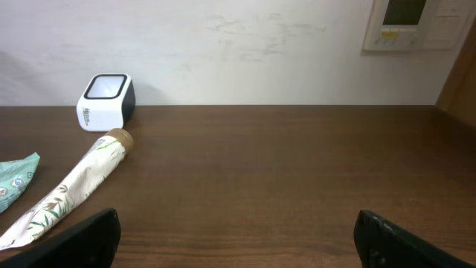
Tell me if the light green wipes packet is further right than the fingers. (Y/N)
N.
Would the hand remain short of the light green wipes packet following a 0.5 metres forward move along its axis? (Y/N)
N.
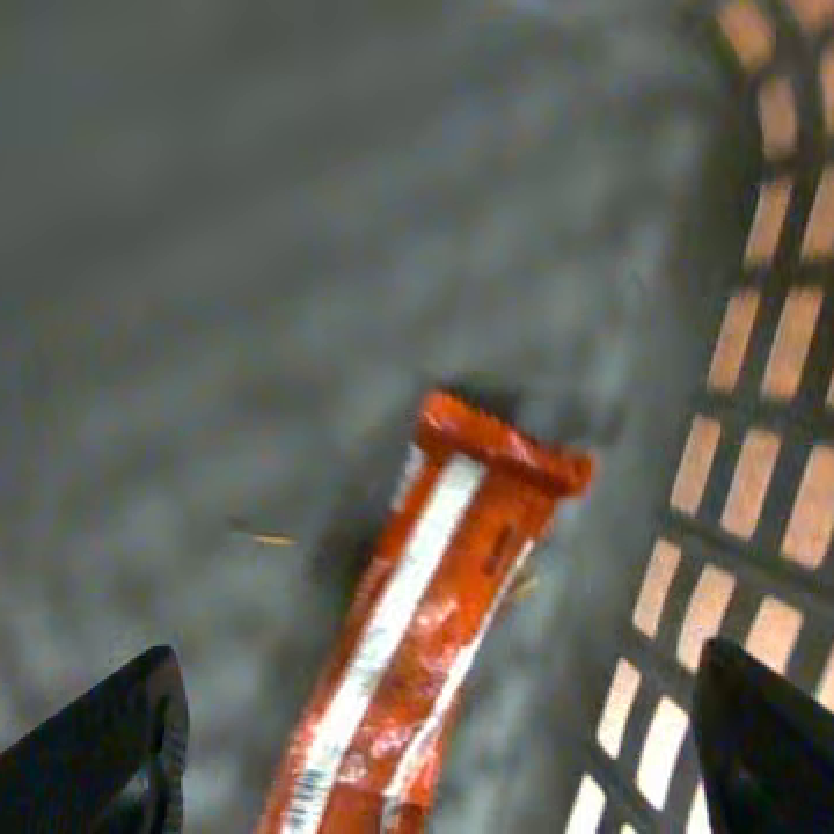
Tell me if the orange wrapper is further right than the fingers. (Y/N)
Y.
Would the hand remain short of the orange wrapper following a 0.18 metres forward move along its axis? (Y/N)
N.
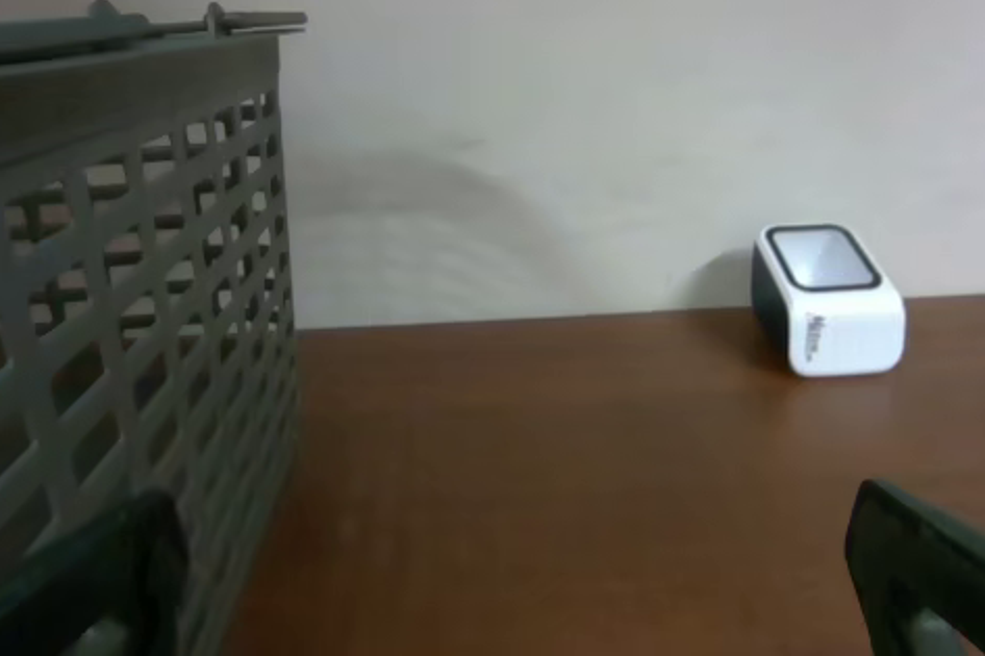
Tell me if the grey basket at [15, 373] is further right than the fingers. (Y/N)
N.
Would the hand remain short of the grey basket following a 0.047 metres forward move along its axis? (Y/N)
Y.
